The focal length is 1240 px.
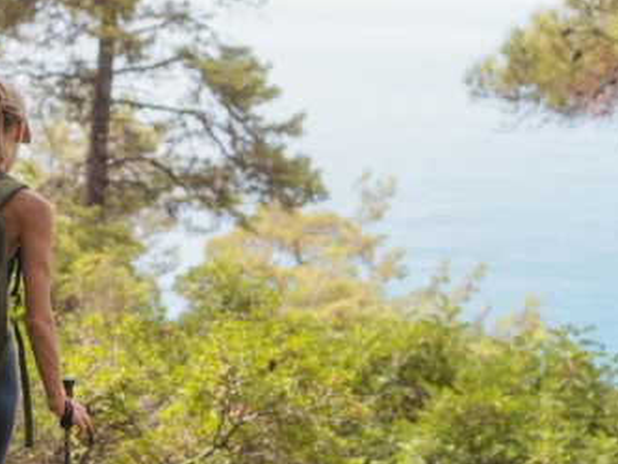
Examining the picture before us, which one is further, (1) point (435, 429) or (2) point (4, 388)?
(1) point (435, 429)

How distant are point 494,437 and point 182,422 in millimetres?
2284

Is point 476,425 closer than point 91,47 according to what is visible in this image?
Yes

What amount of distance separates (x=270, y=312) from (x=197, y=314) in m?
0.48

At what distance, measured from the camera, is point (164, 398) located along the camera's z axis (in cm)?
627

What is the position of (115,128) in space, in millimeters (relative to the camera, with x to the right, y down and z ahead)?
(-3308, -1764, 20993)

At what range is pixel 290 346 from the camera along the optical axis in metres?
6.08

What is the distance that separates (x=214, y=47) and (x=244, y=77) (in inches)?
32.3

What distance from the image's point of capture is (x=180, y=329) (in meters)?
7.54

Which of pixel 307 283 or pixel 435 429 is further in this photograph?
pixel 307 283

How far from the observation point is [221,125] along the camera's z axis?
19.6 meters

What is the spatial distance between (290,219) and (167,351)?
23709mm

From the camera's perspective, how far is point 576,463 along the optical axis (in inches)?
289

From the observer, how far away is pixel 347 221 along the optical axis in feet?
107

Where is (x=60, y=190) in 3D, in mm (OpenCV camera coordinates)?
(-3878, -652, 19044)

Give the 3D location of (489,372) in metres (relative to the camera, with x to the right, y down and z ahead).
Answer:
(1.16, 0.91, 8.13)

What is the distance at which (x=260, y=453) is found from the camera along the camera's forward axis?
6178 millimetres

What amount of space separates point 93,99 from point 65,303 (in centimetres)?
420

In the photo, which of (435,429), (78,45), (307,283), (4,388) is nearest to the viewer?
(4,388)

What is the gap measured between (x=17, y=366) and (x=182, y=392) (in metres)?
2.42

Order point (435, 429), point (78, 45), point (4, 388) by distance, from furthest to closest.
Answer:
point (78, 45)
point (435, 429)
point (4, 388)

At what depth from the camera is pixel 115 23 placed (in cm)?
1816

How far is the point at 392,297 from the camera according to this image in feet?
91.2
